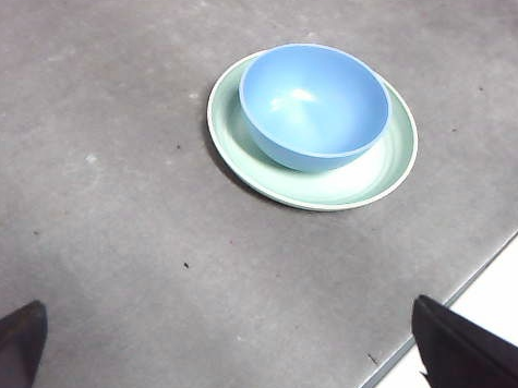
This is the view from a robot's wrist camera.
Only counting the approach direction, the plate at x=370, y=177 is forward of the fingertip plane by 34.0 cm.
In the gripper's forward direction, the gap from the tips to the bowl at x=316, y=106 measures 38.9 cm.
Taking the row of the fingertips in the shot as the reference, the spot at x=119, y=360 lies below it.
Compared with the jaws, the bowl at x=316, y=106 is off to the right.
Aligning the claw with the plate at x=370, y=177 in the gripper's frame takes 13.0 cm right and 7.9 cm down.
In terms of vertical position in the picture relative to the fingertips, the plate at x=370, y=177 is further up.
